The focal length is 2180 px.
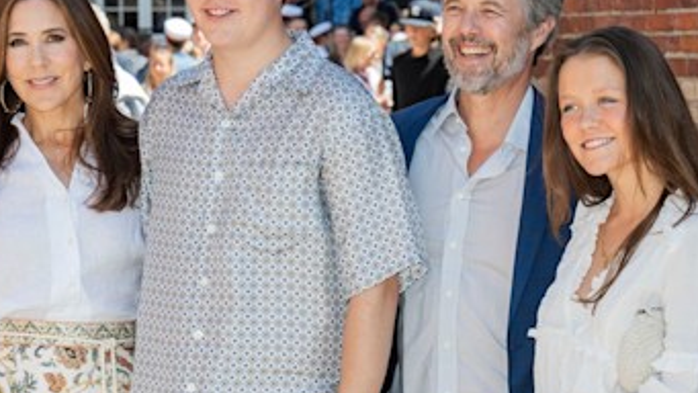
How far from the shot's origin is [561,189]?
451 cm

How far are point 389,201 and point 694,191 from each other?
0.61 m

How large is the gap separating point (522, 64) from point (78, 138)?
1.02 meters

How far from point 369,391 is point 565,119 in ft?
2.22

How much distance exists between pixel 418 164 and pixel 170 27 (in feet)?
51.7

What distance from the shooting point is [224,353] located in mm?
4452

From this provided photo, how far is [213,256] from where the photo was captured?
4493mm

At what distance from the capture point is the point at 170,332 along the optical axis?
4.53 meters

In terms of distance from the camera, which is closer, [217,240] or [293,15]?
[217,240]

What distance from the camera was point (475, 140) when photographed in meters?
4.81

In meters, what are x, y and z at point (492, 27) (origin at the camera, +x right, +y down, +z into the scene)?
(0.31, -0.36, 4.71)

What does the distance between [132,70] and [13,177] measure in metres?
16.1

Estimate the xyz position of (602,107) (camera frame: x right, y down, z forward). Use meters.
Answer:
(0.50, -0.17, 4.29)

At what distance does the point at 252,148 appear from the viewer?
14.7ft

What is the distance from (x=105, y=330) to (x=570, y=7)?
3.91 metres

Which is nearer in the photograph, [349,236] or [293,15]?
[349,236]

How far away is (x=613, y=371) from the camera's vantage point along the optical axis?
4196mm

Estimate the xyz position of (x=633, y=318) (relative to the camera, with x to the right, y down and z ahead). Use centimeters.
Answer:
(54, 23, 418)

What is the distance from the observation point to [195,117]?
462 centimetres

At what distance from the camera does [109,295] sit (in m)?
4.82
